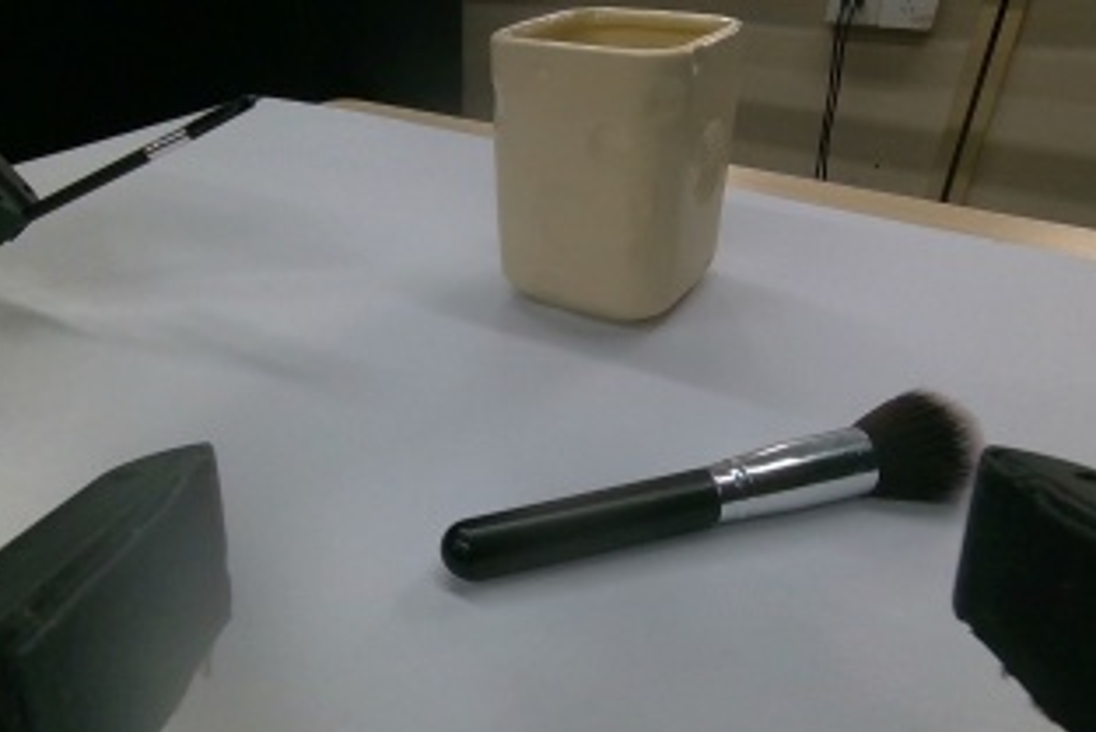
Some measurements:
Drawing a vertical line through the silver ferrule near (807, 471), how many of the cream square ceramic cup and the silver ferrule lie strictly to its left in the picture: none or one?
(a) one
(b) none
a
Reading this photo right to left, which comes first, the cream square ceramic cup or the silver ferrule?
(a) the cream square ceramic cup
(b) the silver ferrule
b
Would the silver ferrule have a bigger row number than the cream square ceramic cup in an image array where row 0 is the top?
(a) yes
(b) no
a
